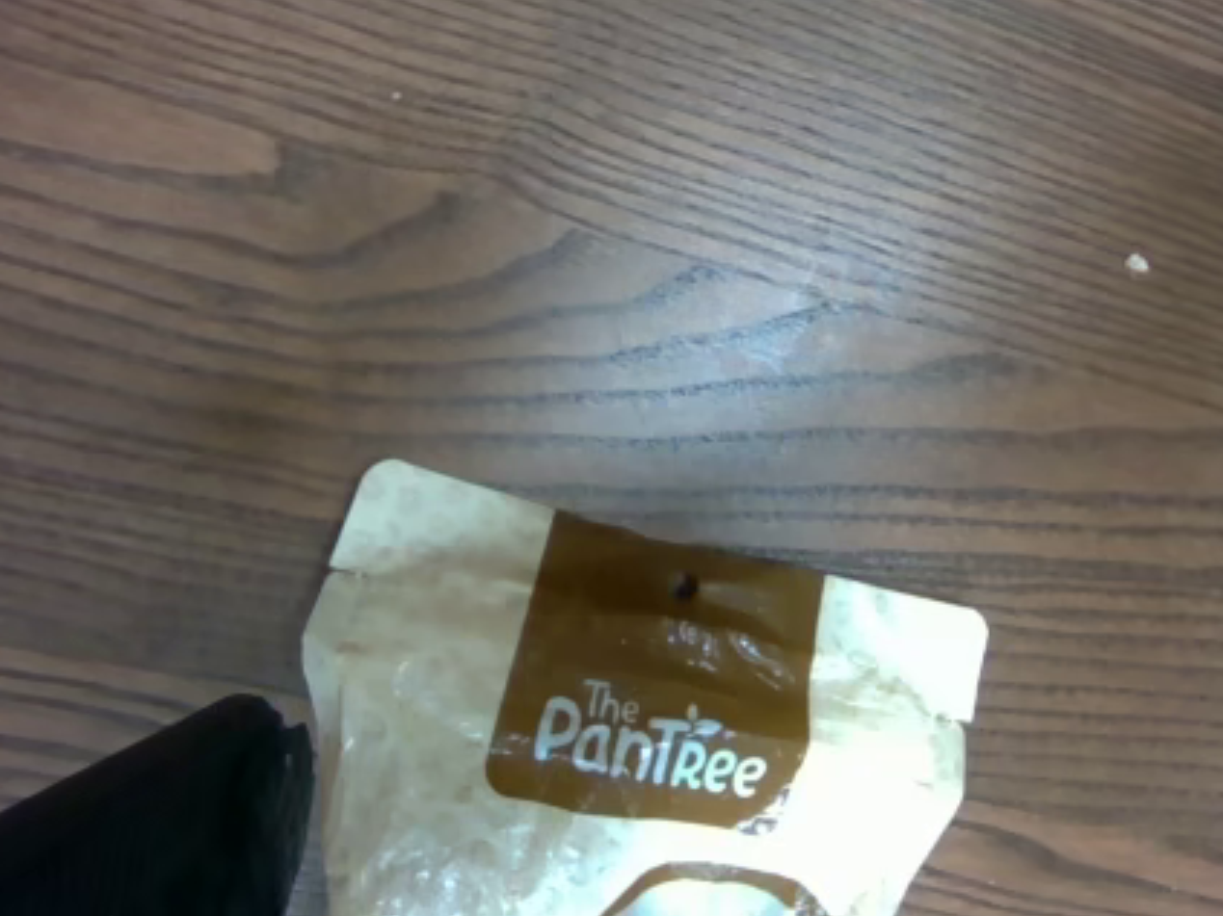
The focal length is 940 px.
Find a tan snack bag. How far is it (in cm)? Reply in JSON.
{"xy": [643, 720], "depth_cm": 20.6}
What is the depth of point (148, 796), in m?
0.074
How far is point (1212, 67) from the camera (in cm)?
26.0
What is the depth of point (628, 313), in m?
0.229
